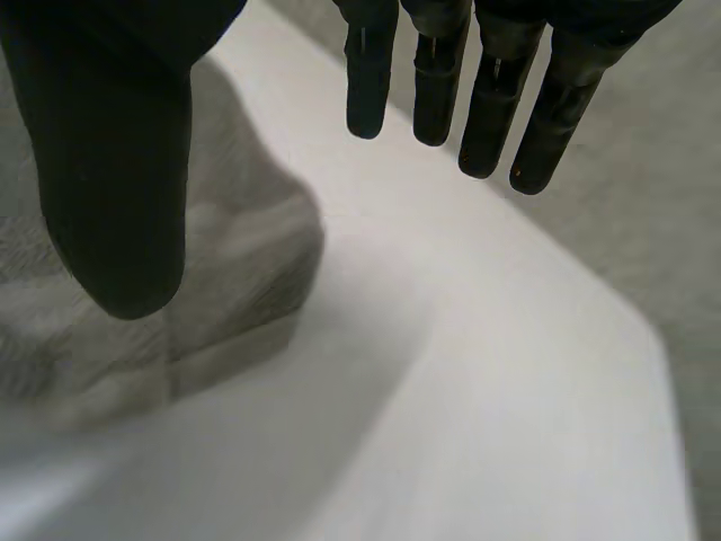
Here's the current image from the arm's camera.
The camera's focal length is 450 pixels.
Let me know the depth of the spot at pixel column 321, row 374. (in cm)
24

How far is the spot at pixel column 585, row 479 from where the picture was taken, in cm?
29

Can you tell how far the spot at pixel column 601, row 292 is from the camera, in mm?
499

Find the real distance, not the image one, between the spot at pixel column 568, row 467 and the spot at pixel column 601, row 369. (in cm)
13

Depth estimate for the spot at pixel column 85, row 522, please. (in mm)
151

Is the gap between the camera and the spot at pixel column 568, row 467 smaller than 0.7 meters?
Yes.

